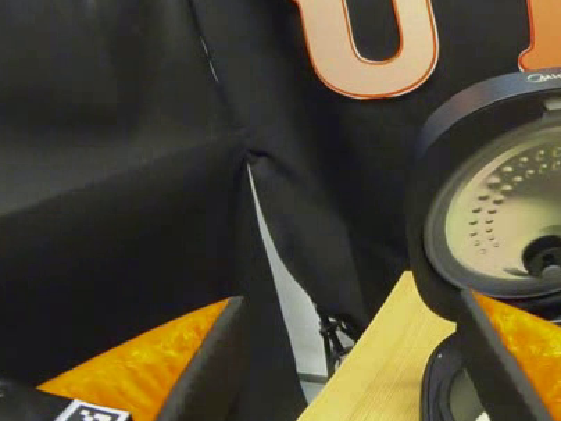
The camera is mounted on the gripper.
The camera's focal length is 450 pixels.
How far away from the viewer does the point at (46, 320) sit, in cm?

65 cm

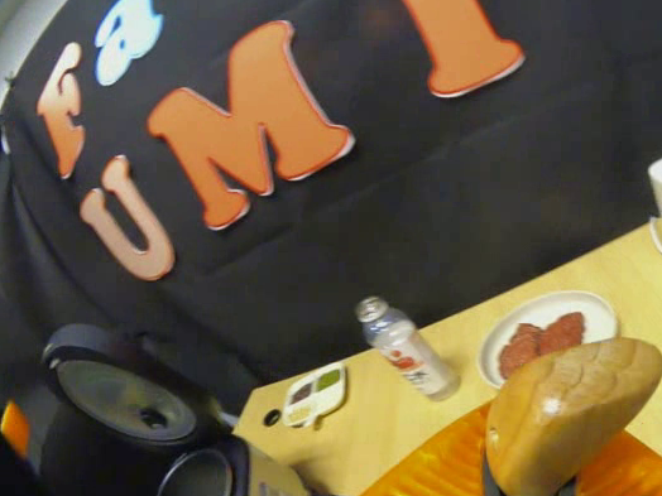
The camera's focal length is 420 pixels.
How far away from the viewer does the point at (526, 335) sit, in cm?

51 cm

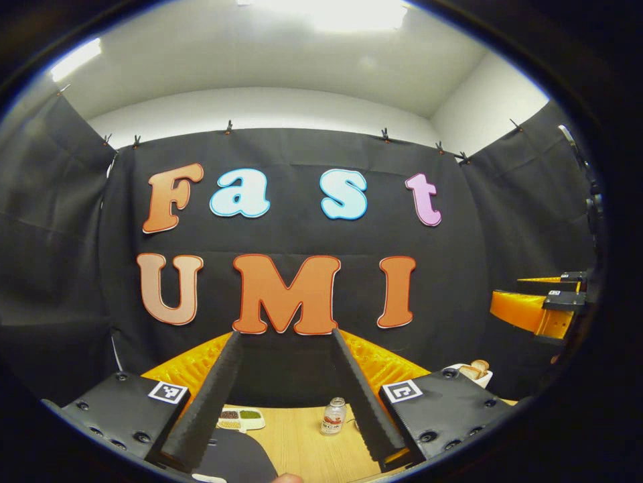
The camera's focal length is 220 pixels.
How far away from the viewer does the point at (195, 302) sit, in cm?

62 cm

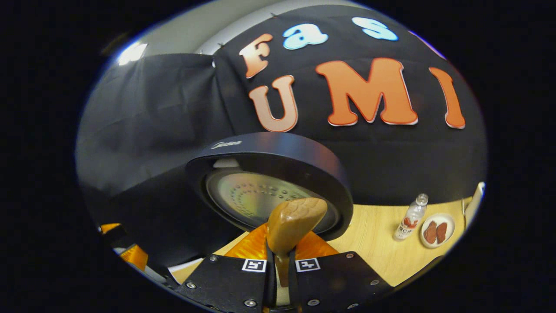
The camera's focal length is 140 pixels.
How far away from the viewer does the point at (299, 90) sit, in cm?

52 cm

